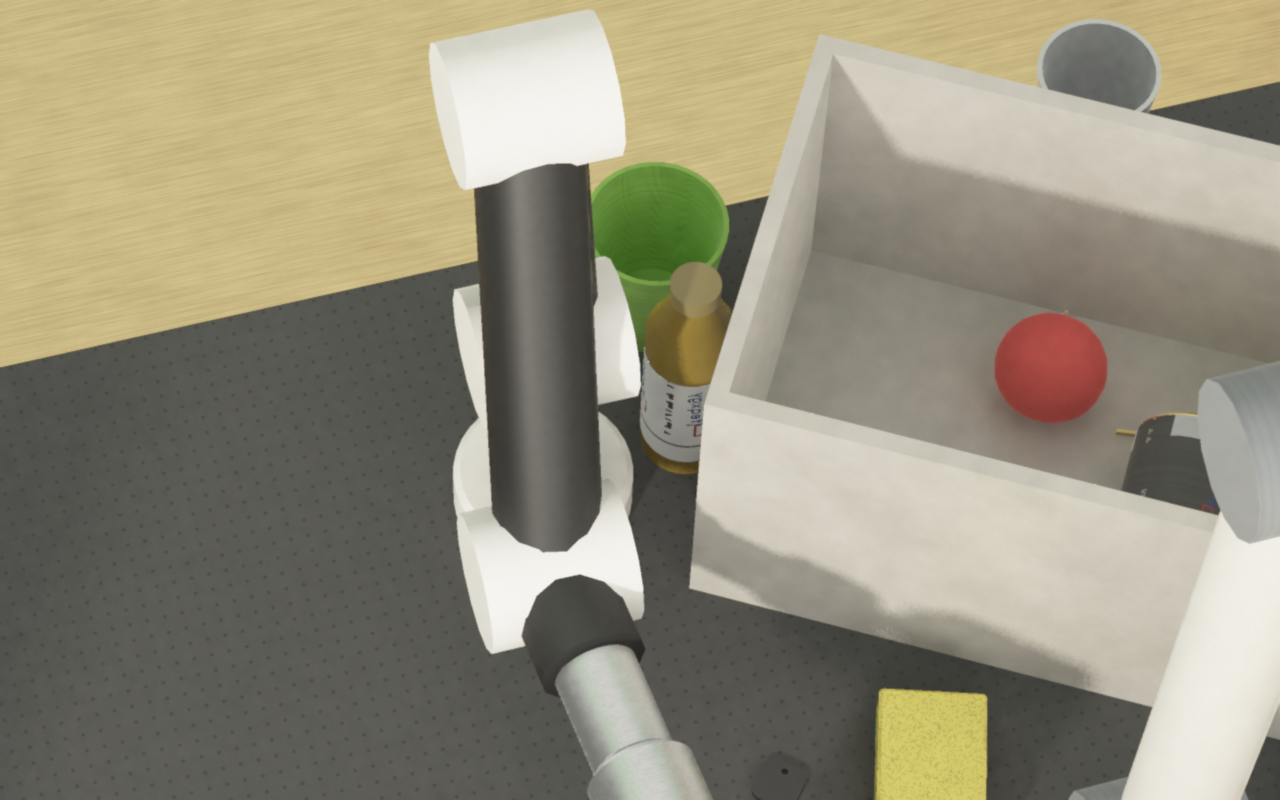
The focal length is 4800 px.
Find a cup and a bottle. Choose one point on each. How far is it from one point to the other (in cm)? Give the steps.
Cup: pixel (656, 230), depth ≈ 294.6 cm
Bottle: pixel (681, 366), depth ≈ 280.1 cm
Difference in the image plane ≈ 8.6 cm
Depth difference = 294.6 - 280.1 = 14.5 cm
Straight-line distance = sqrt(difference in the image plane^2 + depth difference^2) = sqrt(8.6^2 + 14.5^2) = 16.9 cm
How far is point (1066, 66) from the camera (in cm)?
297.5
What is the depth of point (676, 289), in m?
2.768
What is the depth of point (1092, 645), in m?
2.794
